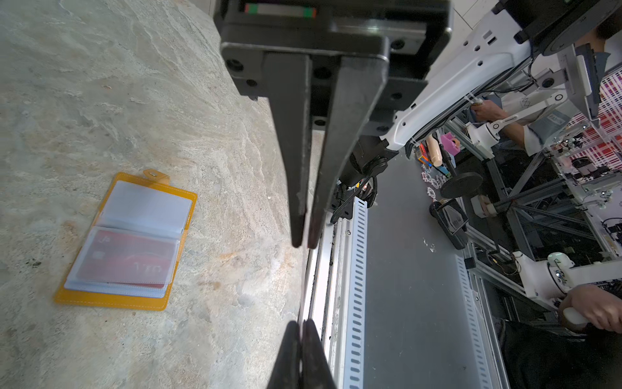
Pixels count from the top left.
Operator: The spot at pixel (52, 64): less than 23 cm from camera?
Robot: no
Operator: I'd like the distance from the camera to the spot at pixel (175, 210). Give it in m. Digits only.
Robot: 0.316
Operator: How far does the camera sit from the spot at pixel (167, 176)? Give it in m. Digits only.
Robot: 0.327
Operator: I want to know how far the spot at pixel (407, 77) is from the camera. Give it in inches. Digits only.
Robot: 4.2
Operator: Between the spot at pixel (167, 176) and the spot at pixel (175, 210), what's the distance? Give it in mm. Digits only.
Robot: 51
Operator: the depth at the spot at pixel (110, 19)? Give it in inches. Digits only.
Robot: 15.8
